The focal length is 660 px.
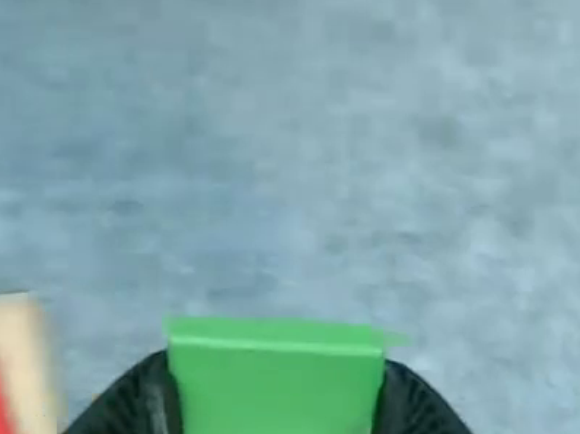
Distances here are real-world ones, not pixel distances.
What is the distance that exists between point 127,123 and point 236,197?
0.099ft

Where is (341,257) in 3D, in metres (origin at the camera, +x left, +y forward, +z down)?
(-0.013, 0.160, 0.010)

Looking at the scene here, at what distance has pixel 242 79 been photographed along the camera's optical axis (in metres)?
0.149

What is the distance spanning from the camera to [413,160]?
0.152 m

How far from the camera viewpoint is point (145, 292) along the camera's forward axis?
0.165 meters

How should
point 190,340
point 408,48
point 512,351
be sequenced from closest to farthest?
1. point 190,340
2. point 408,48
3. point 512,351

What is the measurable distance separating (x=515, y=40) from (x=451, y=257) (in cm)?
5.1

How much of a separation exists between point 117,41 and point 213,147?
0.031 meters

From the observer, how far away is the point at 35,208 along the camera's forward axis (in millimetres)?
160

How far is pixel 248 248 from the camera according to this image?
16.0 centimetres

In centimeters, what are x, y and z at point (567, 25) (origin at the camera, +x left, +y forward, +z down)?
(-5.9, 14.2, -4.0)

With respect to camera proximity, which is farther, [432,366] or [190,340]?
[432,366]

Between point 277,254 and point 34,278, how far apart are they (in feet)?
0.203

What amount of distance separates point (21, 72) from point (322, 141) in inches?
2.74

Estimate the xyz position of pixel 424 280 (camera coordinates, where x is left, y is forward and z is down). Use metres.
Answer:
(-0.033, 0.161, 0.016)

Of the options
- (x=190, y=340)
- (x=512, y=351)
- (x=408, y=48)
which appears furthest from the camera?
(x=512, y=351)

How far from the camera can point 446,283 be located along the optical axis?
16.0 centimetres

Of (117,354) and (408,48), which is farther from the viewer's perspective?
(117,354)

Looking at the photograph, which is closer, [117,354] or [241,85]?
[241,85]

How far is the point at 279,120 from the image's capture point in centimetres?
15.1

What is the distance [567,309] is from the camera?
6.33 inches

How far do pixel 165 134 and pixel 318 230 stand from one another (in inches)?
1.67

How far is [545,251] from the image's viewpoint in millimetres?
157
